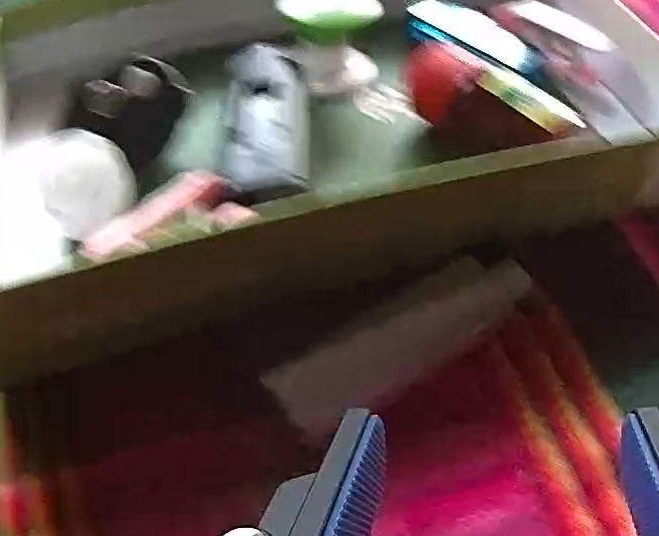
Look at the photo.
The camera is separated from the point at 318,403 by 141 millimetres.
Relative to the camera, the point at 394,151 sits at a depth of 200 millimetres.
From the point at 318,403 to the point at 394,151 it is 94 millimetres.
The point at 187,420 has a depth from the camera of 146 millimetres.
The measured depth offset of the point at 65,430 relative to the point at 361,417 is 29 millimetres.
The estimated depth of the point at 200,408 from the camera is 148 millimetres.
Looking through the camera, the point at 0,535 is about 126 millimetres away.
